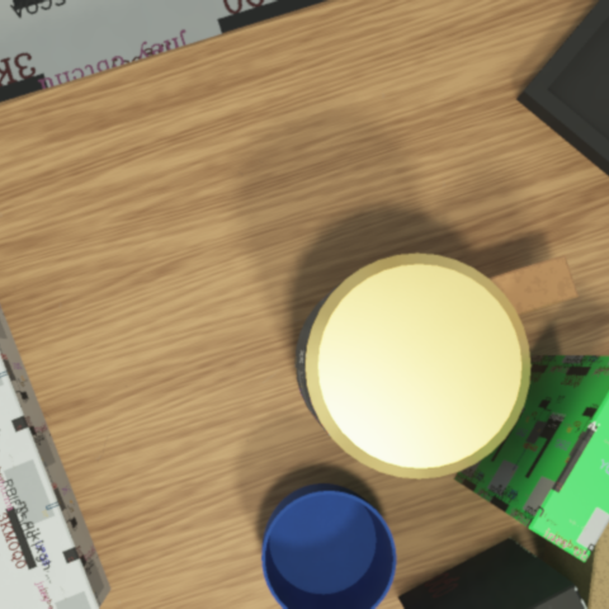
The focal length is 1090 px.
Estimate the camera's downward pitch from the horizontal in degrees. 86
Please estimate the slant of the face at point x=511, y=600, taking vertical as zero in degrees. 0
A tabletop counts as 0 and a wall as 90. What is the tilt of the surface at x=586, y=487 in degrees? 0
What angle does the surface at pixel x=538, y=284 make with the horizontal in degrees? 0
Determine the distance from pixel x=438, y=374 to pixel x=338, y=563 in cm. 13
